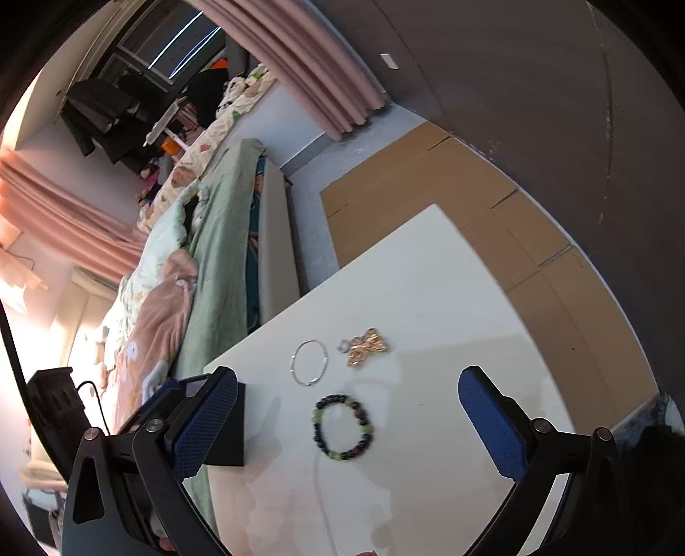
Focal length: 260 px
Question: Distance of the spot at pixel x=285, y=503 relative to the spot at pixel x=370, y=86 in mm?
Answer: Around 1707 mm, point to point.

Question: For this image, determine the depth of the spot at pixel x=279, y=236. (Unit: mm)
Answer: It's roughly 990 mm from the lens.

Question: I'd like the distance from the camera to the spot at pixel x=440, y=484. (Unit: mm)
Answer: Depth: 150 mm.

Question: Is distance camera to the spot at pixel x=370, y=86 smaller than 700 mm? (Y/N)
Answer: N

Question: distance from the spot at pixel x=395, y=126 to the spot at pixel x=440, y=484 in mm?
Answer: Around 1496 mm, point to point.

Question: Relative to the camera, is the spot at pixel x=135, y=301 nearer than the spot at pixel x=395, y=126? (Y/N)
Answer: Y

